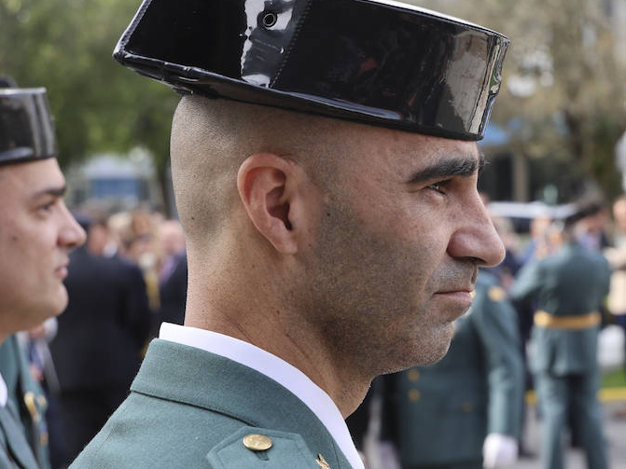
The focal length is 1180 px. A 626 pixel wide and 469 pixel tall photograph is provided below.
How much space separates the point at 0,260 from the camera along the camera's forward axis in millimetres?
2749

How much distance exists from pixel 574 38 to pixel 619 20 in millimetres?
1712

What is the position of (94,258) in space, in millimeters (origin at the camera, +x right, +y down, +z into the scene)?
(-1401, 160, 7823)

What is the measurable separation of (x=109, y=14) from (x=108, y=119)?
2419mm

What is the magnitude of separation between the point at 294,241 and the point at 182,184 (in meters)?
0.20

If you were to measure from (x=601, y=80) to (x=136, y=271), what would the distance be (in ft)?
42.6

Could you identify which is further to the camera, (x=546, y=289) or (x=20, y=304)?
(x=546, y=289)

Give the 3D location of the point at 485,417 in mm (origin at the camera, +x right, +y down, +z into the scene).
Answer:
(833, 884, 5646)

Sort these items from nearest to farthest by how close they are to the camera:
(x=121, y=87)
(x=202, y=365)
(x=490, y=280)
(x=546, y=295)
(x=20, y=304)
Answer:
(x=202, y=365) < (x=20, y=304) < (x=490, y=280) < (x=546, y=295) < (x=121, y=87)

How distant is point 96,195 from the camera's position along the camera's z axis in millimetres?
50426

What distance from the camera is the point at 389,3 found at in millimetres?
1554

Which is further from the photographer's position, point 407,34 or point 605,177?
point 605,177

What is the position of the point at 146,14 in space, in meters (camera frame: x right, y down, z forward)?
(-0.21, -0.28, 1.57)

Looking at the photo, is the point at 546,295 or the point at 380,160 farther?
the point at 546,295

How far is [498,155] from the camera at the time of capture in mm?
41038

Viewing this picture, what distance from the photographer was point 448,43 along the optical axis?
161 cm

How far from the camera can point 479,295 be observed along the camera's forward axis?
570cm

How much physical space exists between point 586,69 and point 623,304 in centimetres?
855

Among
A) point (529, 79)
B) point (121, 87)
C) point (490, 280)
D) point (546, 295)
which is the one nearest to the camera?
point (490, 280)

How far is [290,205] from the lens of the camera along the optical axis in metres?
1.51

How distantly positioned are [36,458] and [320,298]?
1750 mm

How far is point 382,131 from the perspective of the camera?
1526mm

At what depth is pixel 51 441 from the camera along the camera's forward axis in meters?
5.97
